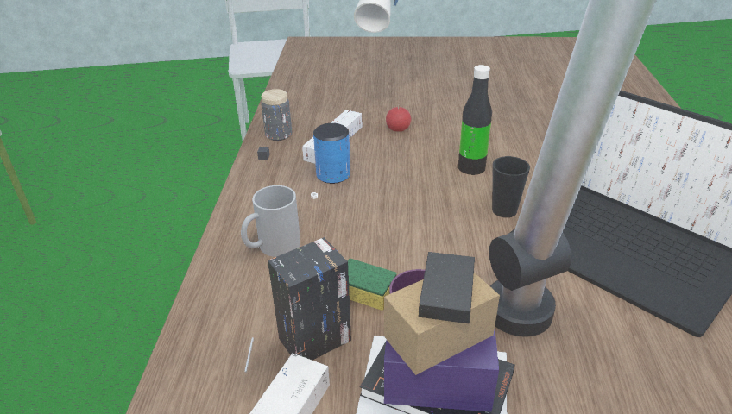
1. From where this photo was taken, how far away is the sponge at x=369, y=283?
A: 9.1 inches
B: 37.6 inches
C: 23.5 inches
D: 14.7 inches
B
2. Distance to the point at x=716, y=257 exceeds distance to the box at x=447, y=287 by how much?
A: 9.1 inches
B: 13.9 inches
B
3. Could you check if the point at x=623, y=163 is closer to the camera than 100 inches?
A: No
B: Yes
B
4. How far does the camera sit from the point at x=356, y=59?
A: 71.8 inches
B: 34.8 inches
A
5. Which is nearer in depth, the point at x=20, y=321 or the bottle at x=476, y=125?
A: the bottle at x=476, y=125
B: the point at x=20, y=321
A
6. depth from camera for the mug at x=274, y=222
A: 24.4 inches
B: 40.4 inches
B
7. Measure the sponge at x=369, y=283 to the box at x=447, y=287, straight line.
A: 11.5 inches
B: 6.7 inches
A
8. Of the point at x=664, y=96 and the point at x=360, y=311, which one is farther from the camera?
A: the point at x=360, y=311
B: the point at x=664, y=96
B
